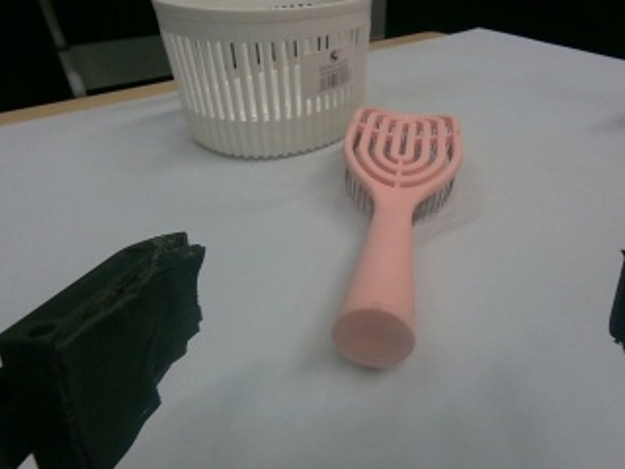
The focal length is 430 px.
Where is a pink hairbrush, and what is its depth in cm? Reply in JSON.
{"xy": [401, 149], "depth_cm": 26.9}
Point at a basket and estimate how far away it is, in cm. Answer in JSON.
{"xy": [266, 55], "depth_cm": 26.7}
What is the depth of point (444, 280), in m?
0.22
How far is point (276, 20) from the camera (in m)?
0.26
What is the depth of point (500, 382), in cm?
17.2
